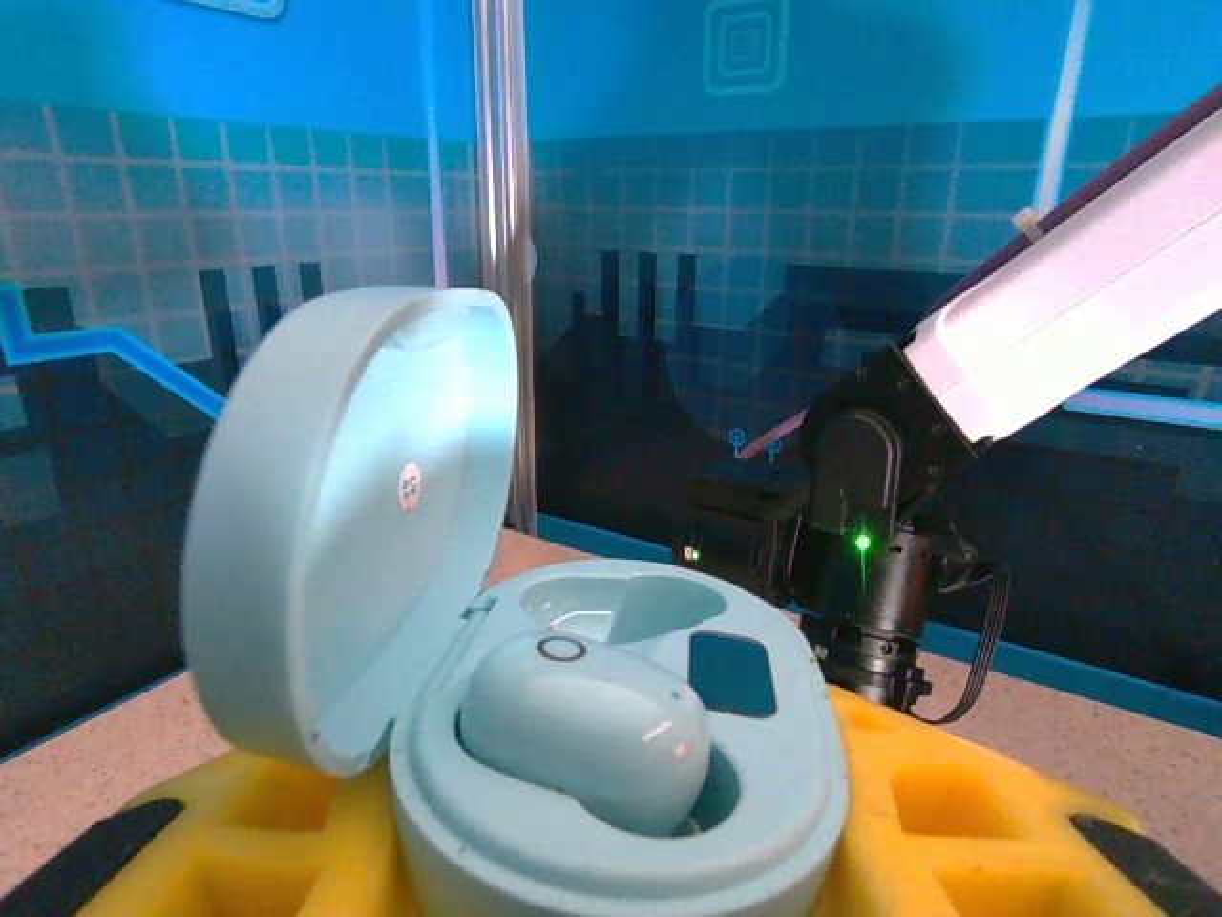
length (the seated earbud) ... 2.3cm
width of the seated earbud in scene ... 1.3cm
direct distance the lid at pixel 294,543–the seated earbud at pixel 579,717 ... 2.8cm
